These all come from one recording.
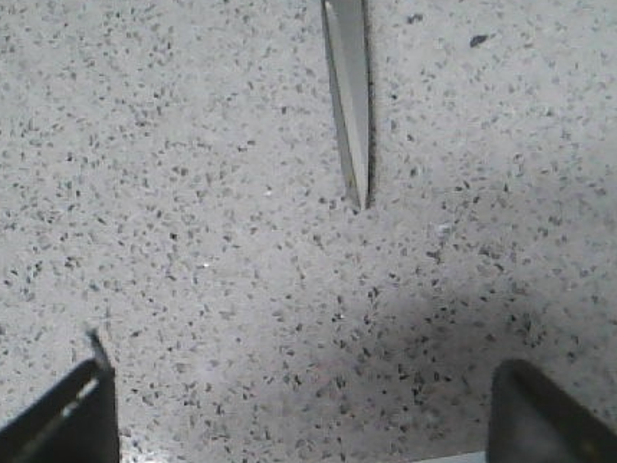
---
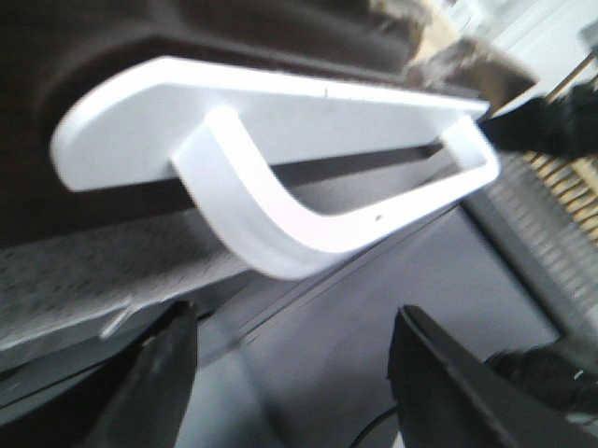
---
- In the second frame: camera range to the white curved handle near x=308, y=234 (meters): 0.08
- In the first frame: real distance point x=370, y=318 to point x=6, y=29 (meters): 0.16
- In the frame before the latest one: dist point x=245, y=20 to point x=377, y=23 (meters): 0.05
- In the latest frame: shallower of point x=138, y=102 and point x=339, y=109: point x=138, y=102
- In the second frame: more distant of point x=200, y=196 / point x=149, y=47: point x=200, y=196
